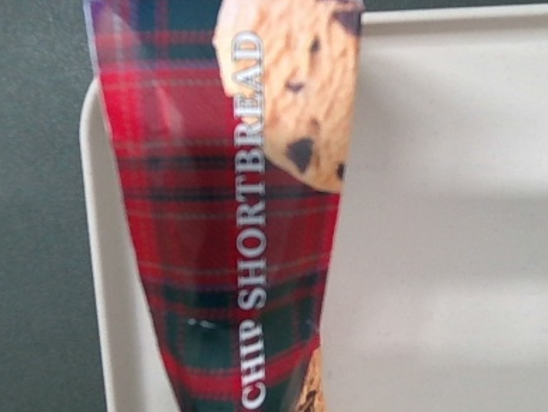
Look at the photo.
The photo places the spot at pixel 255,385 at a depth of 87 millimetres.
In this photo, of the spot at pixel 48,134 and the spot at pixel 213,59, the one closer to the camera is the spot at pixel 213,59.
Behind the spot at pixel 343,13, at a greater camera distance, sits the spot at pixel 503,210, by 94 millimetres.
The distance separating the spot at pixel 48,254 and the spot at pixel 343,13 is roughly 147 millimetres.
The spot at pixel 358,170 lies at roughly 182 millimetres from the camera.
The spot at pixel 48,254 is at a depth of 193 millimetres.
